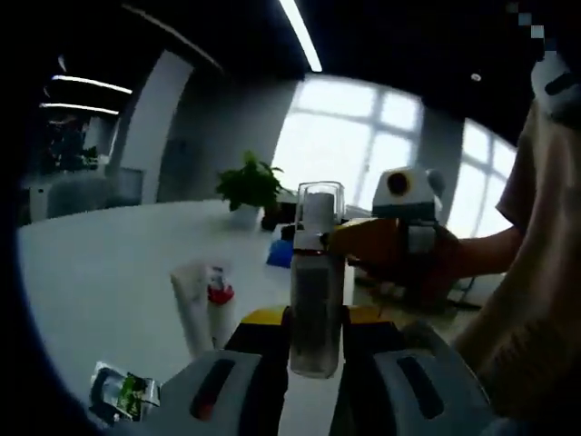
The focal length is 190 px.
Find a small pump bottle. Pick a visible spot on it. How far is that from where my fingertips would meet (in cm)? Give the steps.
Where the fingertips would meet: at (305, 297), depth ≈ 12.4 cm
Small pump bottle: at (318, 272), depth ≈ 10.8 cm
Forward = object depth − fingertip depth = 10.8 − 12.4 = -1.6 cm
Right of the fingertips ≈ 0.8 cm
Down from the fingertips ≈ -2.3 cm
Straight-line distance = √(forward² + right² + down²) = √((-1.6)² + 0.8² + (-2.3)²) = 2.9 cm
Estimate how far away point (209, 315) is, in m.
0.207
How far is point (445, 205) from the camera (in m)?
1.915
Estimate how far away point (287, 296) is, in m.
0.475
